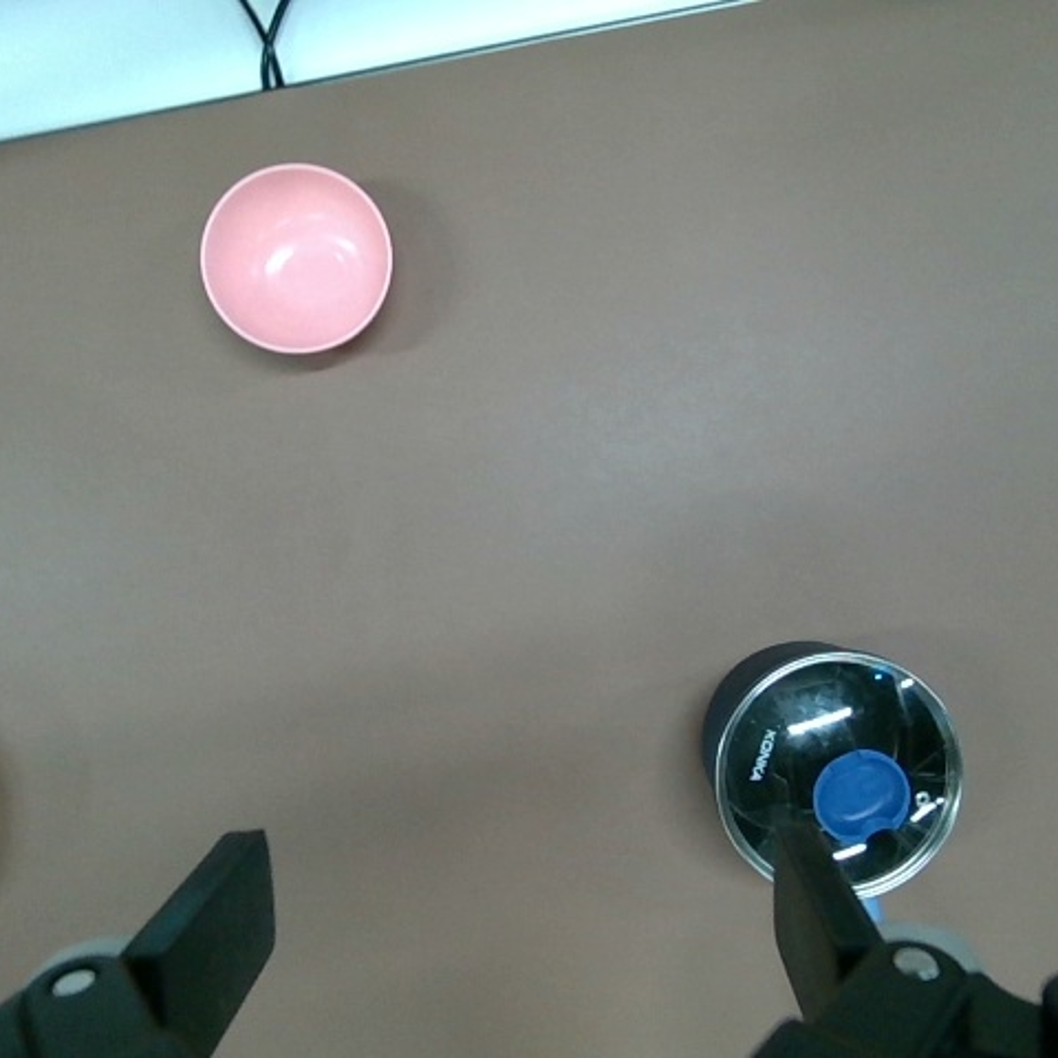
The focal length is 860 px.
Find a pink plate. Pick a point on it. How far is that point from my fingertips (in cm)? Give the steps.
Where the fingertips would meet: pixel (524, 843), depth ≈ 16.4 cm
Pink plate: pixel (298, 254), depth ≈ 64.8 cm
Ahead = object depth - fingertip depth = 64.8 - 16.4 = 48.4 cm
Right of the fingertips ≈ -20.4 cm
Down from the fingertips ≈ -27.2 cm
Straight-line distance = sqrt(ahead^2 + right^2 + down^2) = sqrt(48.4^2 + (-20.4)^2 + (-27.2)^2) = 59.1 cm
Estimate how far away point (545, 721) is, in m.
0.667
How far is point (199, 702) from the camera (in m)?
0.660
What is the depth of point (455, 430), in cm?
66.3
